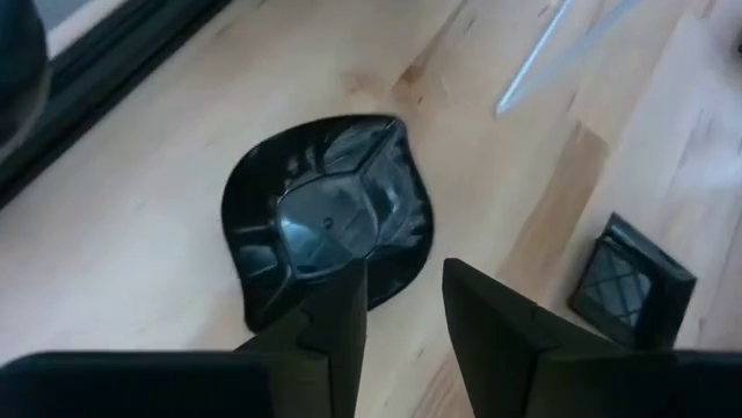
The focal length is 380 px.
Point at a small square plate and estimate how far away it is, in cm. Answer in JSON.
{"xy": [633, 279], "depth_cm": 21.1}
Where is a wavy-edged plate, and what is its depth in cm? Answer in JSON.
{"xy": [327, 221], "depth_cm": 16.9}
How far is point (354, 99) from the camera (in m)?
0.20
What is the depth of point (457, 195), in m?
0.21
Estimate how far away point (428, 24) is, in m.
0.23
